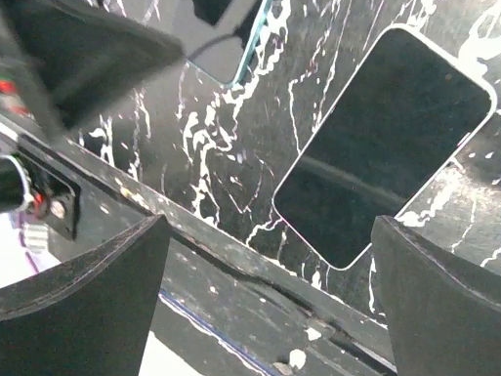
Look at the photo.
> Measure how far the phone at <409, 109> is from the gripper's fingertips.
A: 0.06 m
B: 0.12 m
B
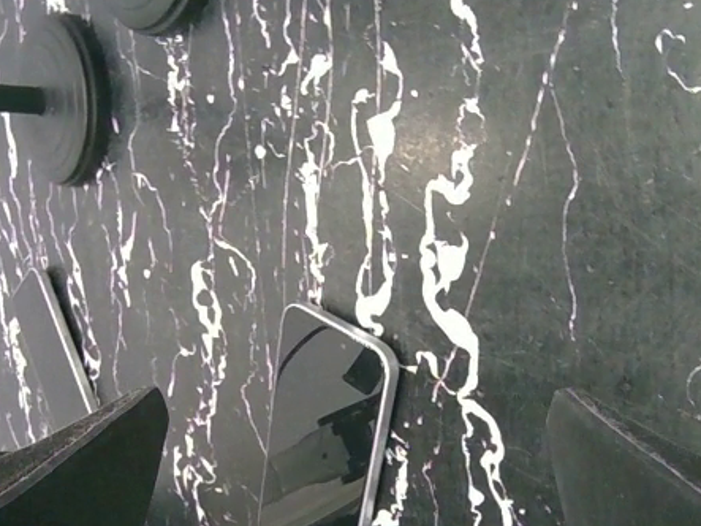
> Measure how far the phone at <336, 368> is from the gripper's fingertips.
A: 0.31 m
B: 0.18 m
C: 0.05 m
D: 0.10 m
B
